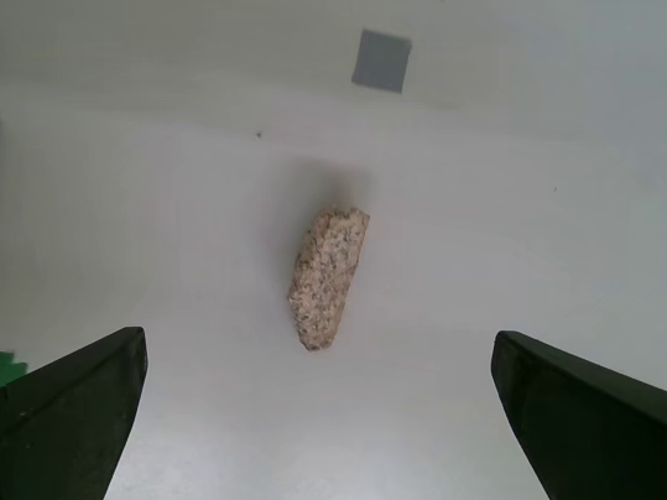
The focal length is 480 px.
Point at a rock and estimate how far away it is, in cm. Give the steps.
Position in the image: (327, 260)
Opposite edges: (302, 343), (342, 211)
Apparent size = sqrt((342 - 302)^2 + (343 - 211)^2) = 138 px
Actual size: about 6.3 cm
Depth = focal length * actual size / apparent size = 480 * 6.3 / 138 = 21.9 cm
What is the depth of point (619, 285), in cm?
24.9
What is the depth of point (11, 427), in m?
0.06
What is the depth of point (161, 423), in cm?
24.1
